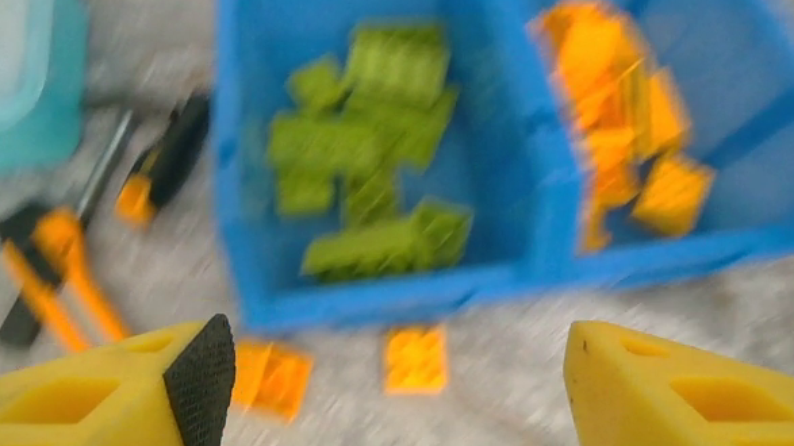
Query: In a copy of this image mirrored left-to-right, is the small orange studded plastic brick at (415, 356) to the left or right of the screwdriver at (160, 170)?
A: left B: right
Result: A
Query: Would shifting the small orange studded plastic brick at (415, 356) to the left, in the camera's view, reduce its clearance from the screwdriver at (160, 170)?
A: no B: yes
Result: B
Query: If the items were numbered upward starting from the bottom of the picture, which of the screwdriver at (160, 170) or the orange lego at (271, 383) gets the larger number?
A: the screwdriver B: the orange lego
Result: A
Query: Which way should the gripper drift, right or left, to bump into the orange lego at (271, 383)?
A: right B: left
Result: B
